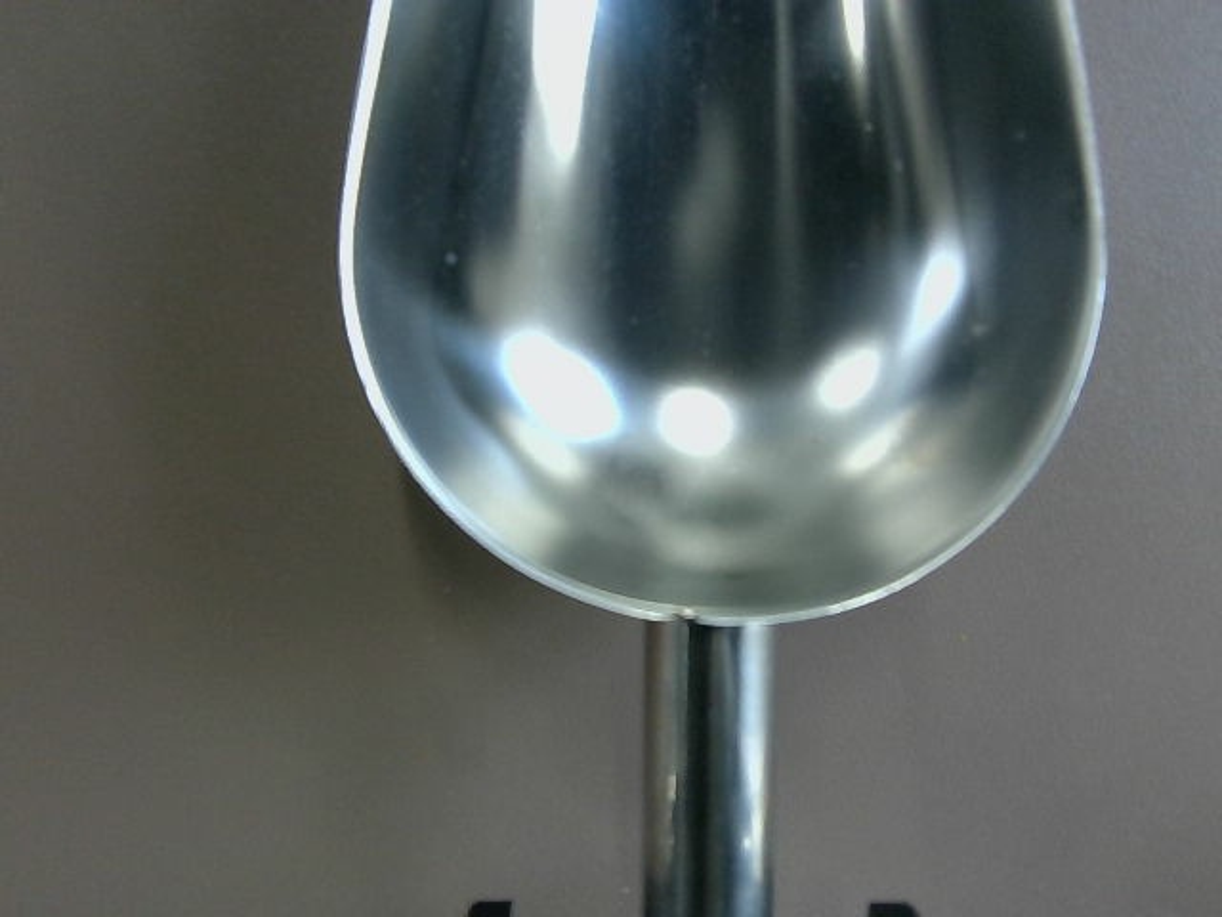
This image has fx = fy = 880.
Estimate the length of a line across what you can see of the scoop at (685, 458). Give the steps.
Real span ≈ 9.2 cm
Edge pixels: (401, 458), (1043, 458)
Apparent span = 1043 - 401 = 642 px
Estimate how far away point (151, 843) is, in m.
0.177
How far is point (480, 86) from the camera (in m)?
0.135
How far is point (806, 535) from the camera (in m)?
0.133
